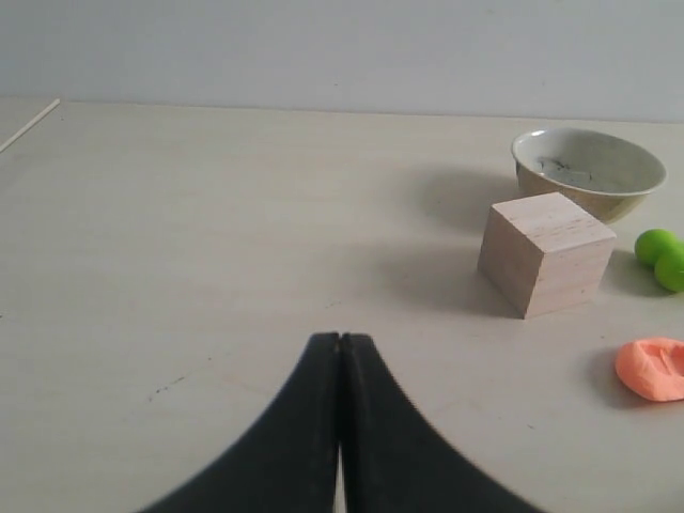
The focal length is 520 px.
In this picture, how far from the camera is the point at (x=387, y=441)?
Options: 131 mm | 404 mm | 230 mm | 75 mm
75 mm
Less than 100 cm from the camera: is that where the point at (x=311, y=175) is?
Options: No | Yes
Yes
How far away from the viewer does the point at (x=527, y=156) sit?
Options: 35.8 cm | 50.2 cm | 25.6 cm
50.2 cm
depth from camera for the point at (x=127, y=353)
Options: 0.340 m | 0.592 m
0.340 m
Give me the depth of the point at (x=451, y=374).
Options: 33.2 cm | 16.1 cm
33.2 cm
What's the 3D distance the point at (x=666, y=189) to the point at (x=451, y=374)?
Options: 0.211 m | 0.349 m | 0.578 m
0.349 m
